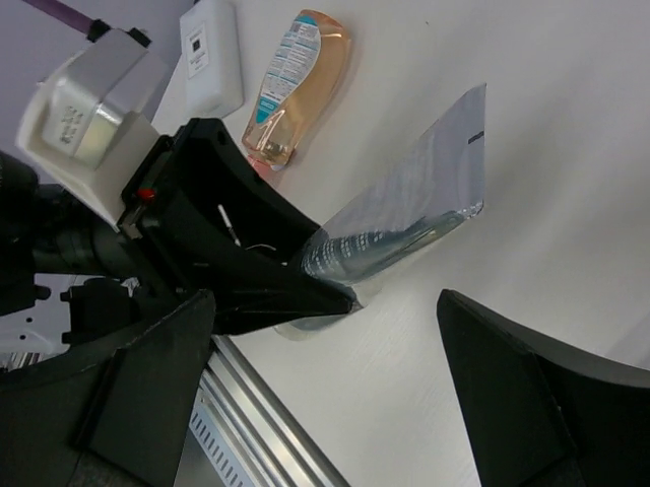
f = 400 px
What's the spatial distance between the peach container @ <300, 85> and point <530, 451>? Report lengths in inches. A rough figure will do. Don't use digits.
sixteen inches
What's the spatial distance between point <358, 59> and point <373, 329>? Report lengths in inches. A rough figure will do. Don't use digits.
twelve inches
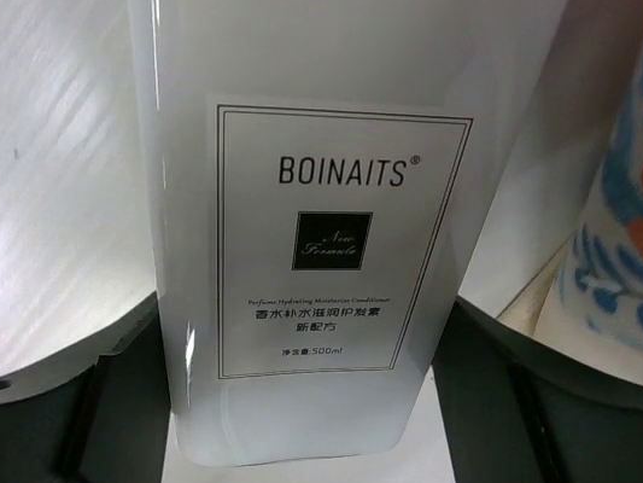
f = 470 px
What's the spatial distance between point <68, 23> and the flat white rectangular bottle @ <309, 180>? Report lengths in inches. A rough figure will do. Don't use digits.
three inches
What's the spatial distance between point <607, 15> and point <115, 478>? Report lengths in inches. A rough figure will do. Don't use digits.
seven inches
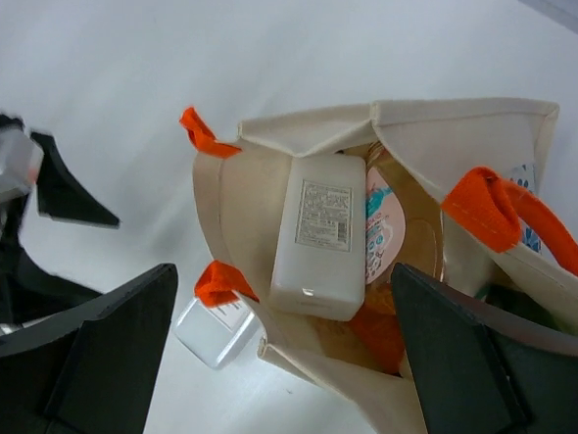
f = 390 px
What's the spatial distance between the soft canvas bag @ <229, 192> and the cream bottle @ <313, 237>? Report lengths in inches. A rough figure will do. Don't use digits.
three inches
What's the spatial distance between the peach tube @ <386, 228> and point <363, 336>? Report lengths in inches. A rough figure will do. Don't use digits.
four inches
